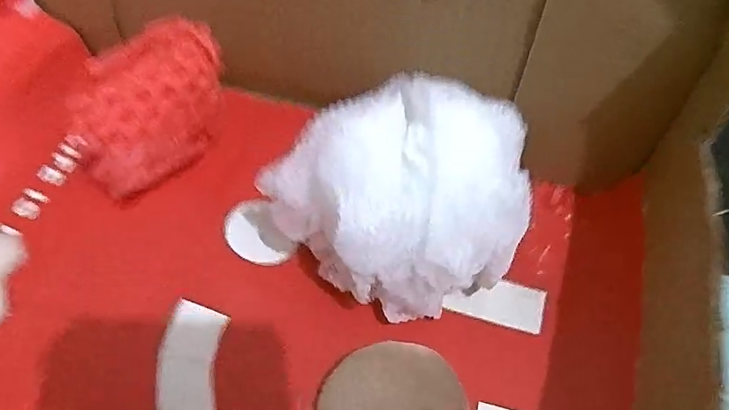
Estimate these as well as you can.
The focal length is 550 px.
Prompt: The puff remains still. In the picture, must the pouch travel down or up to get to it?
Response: down

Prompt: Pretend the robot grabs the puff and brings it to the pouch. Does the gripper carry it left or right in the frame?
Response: left

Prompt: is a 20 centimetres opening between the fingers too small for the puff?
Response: no

